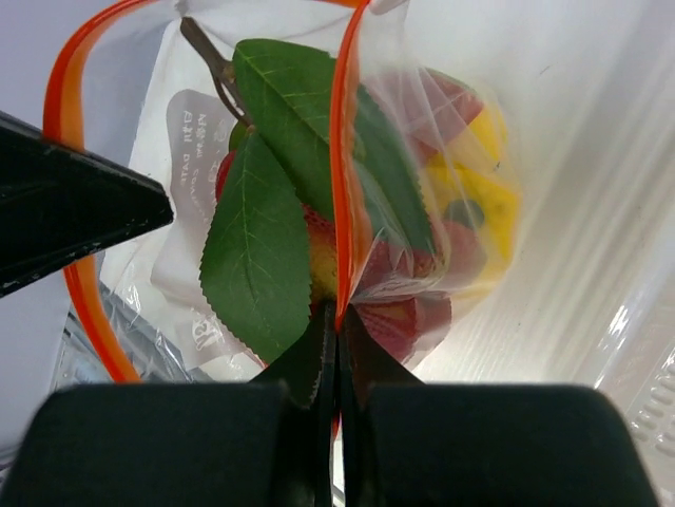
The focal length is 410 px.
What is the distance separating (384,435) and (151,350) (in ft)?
1.867

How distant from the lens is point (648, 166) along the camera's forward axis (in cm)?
26.9

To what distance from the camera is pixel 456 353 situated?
13.02 inches

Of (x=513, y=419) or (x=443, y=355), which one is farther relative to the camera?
(x=443, y=355)

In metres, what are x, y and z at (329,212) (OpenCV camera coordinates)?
(-0.004, -0.014, 0.133)

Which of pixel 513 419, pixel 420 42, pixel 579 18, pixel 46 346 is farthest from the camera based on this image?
pixel 46 346

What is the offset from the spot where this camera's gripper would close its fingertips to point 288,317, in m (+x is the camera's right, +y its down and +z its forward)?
(-0.015, -0.001, -0.019)

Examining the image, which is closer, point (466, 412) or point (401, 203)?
point (466, 412)

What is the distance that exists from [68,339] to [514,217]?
662mm

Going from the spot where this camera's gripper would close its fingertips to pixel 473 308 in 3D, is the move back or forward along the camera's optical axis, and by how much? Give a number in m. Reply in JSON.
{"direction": "forward", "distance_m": 0.175}

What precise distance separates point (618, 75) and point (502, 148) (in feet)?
0.280

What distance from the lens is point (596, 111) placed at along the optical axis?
0.284 m

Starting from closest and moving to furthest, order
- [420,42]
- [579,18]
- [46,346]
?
[579,18] < [420,42] < [46,346]

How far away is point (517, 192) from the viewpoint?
307 mm

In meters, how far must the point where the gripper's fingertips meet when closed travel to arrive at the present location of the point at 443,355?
0.213

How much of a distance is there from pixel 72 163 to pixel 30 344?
2.116 ft

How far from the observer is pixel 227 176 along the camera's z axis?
0.142m

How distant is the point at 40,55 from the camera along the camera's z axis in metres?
0.477

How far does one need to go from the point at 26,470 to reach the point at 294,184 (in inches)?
4.39

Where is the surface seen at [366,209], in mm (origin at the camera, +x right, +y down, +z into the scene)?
(8, -16, 136)

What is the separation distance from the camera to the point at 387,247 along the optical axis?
14.4cm

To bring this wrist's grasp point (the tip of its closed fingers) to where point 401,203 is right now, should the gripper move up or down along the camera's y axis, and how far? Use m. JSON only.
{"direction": "up", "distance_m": 0.039}

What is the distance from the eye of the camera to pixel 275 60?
0.137 m

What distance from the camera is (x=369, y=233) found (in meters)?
0.136

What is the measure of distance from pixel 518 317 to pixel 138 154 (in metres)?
0.509

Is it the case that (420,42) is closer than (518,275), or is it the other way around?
(518,275)

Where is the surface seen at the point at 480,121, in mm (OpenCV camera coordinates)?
(101, -99, 300)
